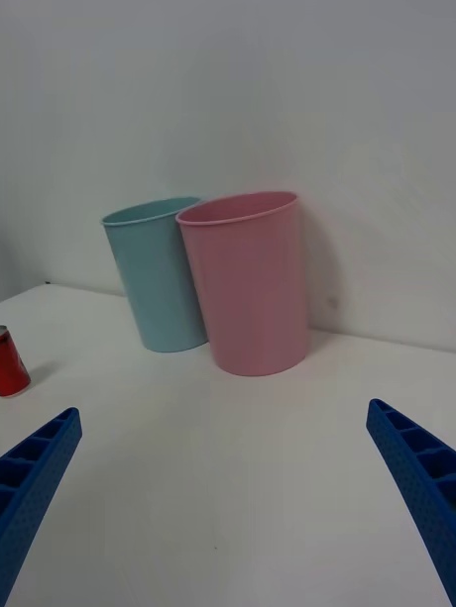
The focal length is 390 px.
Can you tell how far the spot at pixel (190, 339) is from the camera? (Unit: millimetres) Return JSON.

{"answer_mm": 633}

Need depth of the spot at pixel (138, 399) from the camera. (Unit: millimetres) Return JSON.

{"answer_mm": 531}

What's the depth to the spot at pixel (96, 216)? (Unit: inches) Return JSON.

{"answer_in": 32.9}

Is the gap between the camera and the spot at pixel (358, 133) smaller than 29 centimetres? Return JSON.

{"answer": false}

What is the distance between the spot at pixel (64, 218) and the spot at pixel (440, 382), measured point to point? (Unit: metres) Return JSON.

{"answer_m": 0.834}

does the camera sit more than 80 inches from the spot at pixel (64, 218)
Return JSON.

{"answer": false}

